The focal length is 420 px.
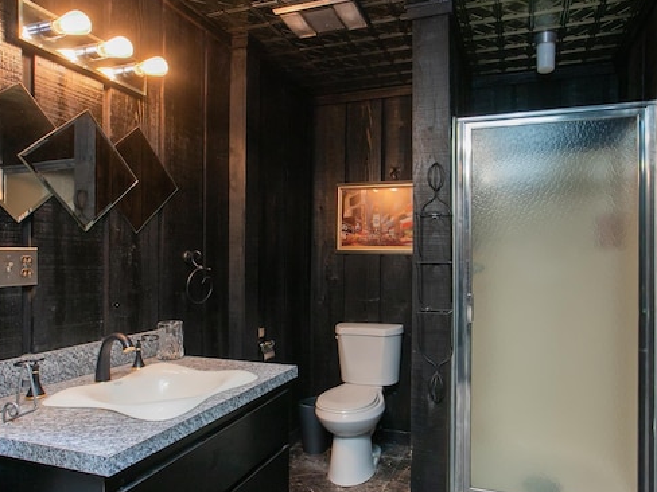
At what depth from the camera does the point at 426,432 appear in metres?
1.91

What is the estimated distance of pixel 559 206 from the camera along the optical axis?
1852 millimetres

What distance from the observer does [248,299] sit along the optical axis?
235 centimetres

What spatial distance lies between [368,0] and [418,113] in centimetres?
56

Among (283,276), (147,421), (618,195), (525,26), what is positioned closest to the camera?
(147,421)

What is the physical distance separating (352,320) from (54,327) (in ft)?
6.07

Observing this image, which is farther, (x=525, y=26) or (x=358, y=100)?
(x=358, y=100)

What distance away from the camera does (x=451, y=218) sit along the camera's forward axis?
1.93 metres

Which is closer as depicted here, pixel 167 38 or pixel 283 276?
pixel 167 38

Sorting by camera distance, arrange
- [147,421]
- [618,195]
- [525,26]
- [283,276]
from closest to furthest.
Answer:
[147,421], [618,195], [525,26], [283,276]

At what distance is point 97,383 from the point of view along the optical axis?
136cm

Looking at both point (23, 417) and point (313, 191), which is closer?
point (23, 417)

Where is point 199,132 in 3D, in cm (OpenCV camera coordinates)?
(-62, -55, 214)

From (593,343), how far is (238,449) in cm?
155

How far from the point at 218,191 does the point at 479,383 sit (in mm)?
1632

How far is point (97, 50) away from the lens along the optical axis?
5.22 ft

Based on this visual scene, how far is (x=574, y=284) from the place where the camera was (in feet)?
5.99

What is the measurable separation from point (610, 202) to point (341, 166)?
1.77 m

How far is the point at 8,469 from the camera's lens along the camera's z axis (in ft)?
3.27

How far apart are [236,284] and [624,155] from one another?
198 centimetres

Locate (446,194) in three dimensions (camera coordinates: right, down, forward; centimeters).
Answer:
(55, -24, 193)

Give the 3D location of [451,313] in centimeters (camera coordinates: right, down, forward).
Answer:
(57, 32, 192)

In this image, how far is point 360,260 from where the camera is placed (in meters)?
2.97
